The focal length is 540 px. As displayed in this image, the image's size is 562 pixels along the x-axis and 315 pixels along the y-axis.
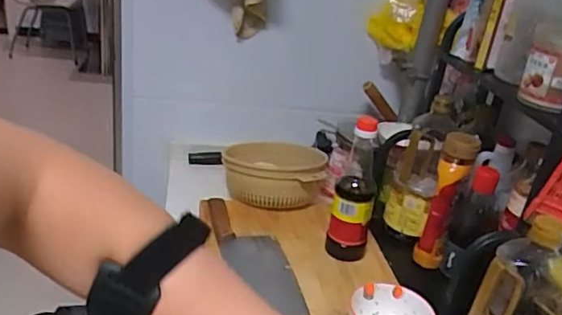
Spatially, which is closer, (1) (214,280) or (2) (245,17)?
(1) (214,280)

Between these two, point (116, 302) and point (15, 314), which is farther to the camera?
point (15, 314)

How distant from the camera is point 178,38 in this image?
4.111 feet

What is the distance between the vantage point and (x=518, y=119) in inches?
36.43

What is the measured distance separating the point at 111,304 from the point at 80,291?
19 millimetres

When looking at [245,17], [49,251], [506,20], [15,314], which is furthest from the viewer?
[15,314]

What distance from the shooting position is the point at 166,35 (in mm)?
1241

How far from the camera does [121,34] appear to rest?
1328 mm

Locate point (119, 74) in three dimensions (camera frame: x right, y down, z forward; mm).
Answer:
(-431, -222, 1447)

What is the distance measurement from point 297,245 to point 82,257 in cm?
65.6

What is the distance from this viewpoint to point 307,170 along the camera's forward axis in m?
1.000

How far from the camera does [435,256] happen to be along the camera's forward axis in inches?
34.75

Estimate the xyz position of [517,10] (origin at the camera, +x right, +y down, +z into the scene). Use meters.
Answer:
(0.328, -0.204, 0.759)

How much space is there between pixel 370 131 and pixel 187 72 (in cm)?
67.6

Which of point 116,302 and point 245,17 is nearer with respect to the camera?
point 116,302

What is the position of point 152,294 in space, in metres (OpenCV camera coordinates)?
(-0.067, 0.072, 0.279)

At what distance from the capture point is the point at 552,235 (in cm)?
57.8

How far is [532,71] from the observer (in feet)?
2.186

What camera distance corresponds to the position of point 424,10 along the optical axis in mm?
1085

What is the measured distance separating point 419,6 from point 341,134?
29.7 centimetres

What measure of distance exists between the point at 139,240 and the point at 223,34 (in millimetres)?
1004

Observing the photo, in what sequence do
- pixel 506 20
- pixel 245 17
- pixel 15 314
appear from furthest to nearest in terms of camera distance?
pixel 15 314
pixel 245 17
pixel 506 20

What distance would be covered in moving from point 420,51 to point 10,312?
4.638 feet
